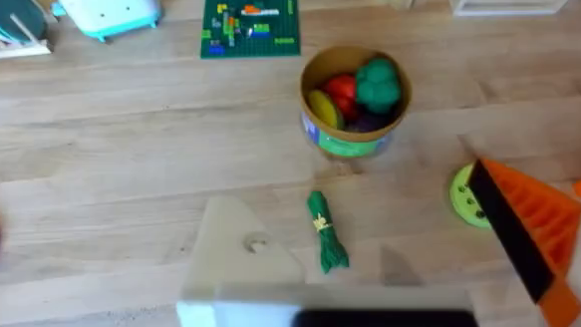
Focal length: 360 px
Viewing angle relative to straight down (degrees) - 26°
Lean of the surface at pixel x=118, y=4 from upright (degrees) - 0°
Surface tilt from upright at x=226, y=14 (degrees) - 86°
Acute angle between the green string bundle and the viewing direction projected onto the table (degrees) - 8°
